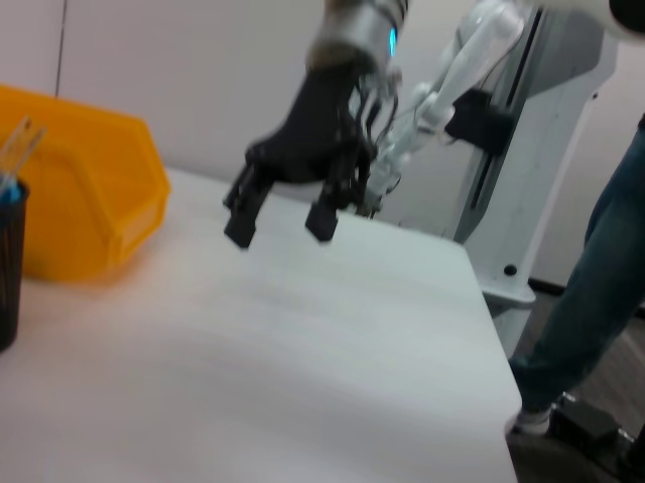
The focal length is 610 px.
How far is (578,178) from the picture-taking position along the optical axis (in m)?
2.736

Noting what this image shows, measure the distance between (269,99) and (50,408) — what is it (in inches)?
22.86

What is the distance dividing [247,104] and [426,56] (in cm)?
167.4

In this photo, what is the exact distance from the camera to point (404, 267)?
0.711 m

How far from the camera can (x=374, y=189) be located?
204.6cm

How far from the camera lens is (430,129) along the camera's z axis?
1.894 metres

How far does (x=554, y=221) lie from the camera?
281.9 centimetres

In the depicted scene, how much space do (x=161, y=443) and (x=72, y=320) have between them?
0.142 metres

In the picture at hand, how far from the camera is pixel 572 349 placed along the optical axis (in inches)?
54.77

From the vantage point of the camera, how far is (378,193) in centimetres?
205.0

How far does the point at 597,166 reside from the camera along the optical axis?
8.893 ft

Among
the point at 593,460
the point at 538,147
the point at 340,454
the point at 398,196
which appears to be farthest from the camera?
the point at 398,196

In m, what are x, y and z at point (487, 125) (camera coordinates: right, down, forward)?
(0.547, -0.381, 1.970)

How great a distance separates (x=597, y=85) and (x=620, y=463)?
109.1 cm

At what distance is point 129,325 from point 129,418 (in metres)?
0.106

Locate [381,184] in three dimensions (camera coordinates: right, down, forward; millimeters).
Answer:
(217, -198, 2025)

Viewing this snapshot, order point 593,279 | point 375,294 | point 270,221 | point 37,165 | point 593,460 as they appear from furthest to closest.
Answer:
point 593,460
point 593,279
point 270,221
point 375,294
point 37,165

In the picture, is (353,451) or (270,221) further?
(270,221)

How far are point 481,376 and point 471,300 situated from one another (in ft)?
0.534

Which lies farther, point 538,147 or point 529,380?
point 538,147

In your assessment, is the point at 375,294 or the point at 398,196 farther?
the point at 398,196

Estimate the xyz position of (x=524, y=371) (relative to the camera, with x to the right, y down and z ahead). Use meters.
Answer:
(0.501, 0.307, 1.484)

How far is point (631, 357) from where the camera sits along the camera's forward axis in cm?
233.7
